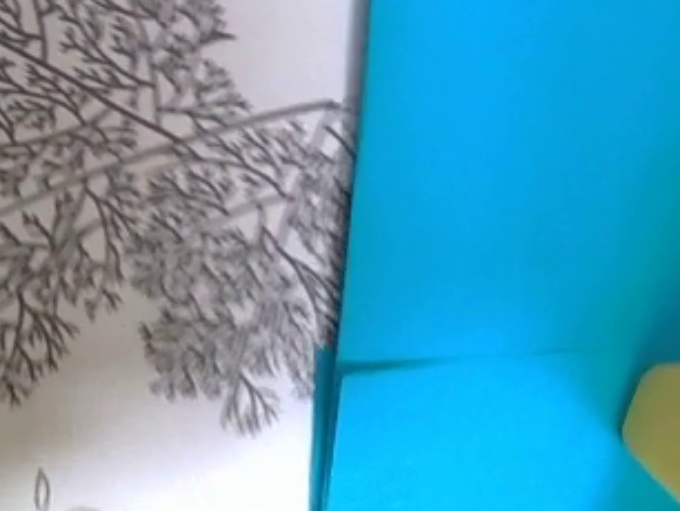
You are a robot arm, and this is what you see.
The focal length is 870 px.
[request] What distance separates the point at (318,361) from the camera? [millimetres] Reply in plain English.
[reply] By my estimate, the point at (318,361) is 127 millimeters from the camera.
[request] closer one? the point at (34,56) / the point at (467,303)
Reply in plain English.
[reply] Out of the point at (34,56) and the point at (467,303), closest to the camera is the point at (34,56).
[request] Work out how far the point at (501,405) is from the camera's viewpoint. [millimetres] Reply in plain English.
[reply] Measured from the camera, the point at (501,405) is 142 millimeters away.
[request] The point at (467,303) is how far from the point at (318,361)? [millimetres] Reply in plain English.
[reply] The 3D distance between the point at (318,361) and the point at (467,303) comes to 26 millimeters.
